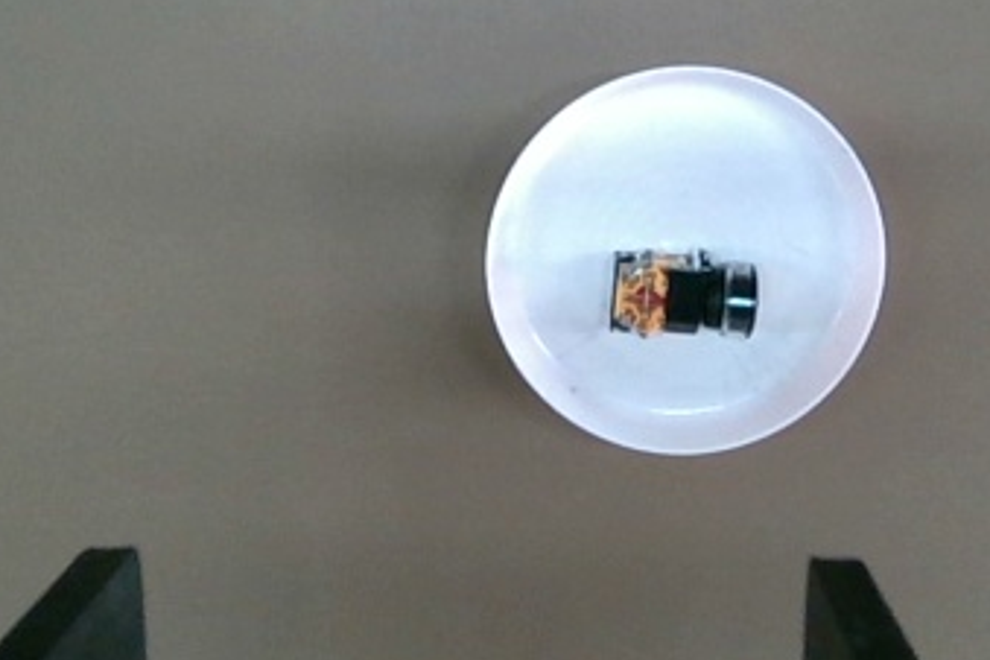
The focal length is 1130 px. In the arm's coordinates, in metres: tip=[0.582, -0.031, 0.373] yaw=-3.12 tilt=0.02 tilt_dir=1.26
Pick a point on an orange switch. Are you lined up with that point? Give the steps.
Orange switch: at (681, 296)
Spot straight below the gripper: (534, 192)
Offset right in the image ≈ 0.066 m
Offset up in the image ≈ -0.045 m
Image right, in the arm's axes = (cos(yaw), sin(yaw)) = (cos(-3.12), sin(-3.12)) = (-1.000, -0.022)
Image up, in the arm's axes = (-sin(yaw), cos(yaw)) = (0.022, -1.000)
Move = offset right × image right + offset up × image up = 0.066 × (-1.000, -0.022) + (-0.045) × (0.022, -1.000) = (-0.067, 0.044) m
Target = tip + move = (0.582, -0.031) + (-0.067, 0.044) = (0.515, 0.013) m
Length of the move = √((-0.067)² + 0.044²) = 0.080 m
Lined up (within 0.02 m)? 0.080 ≥ 0.02, so no
